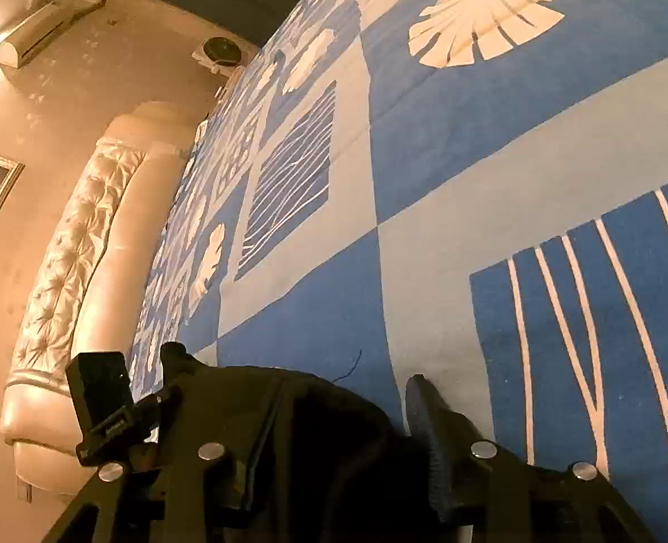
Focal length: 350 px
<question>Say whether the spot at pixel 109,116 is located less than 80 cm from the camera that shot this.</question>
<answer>no</answer>
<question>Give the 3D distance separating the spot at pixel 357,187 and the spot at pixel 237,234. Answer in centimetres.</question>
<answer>19.0 cm</answer>
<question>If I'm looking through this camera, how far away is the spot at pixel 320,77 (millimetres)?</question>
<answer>306 mm</answer>
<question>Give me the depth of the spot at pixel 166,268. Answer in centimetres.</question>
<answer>83.3 cm</answer>
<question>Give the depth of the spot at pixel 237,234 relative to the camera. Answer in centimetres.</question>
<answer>33.5 cm</answer>
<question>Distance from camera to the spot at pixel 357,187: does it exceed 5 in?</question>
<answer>yes</answer>
